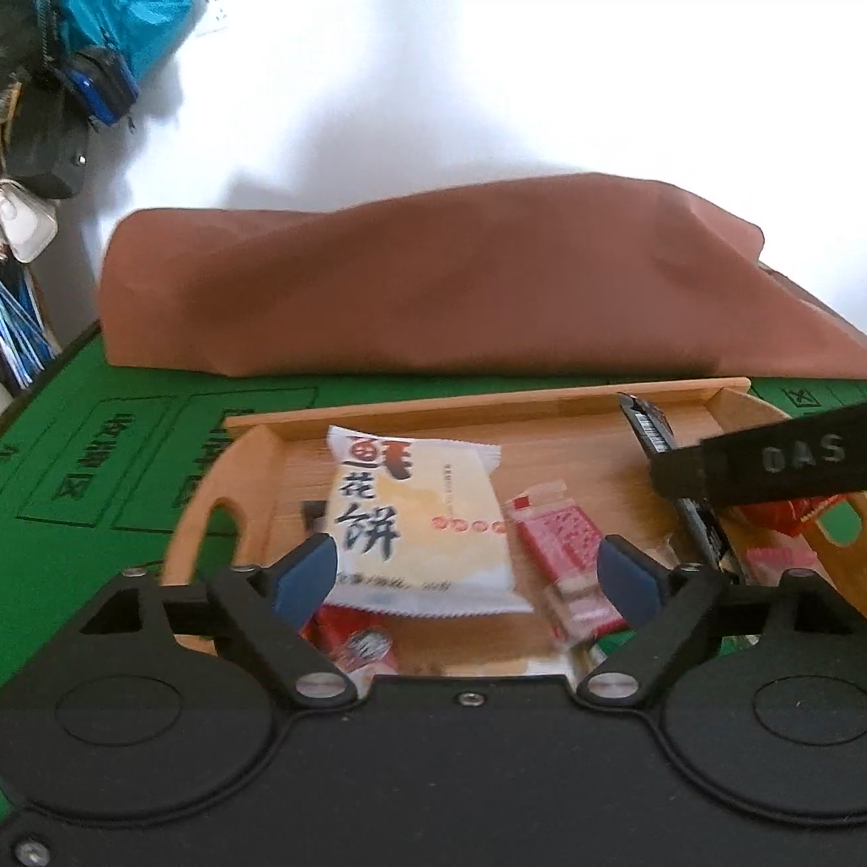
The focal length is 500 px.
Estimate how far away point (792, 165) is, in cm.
72.5
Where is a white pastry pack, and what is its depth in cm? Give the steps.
Location: (417, 527)
Edges: (324, 519), (506, 528)
Size in the image = sqrt((506 - 324)^2 + (528 - 519)^2) = 182 px
Actual size: about 8.3 cm
Depth = focal length * actual size / size in the image = 500 * 8.3 / 182 = 22.8 cm
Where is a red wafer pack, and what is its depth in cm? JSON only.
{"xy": [567, 554], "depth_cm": 22.6}
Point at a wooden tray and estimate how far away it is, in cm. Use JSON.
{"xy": [473, 407], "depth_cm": 33.1}
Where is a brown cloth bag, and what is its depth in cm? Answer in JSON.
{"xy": [473, 281], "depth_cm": 41.5}
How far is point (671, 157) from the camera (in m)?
0.75
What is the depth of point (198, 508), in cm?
22.9
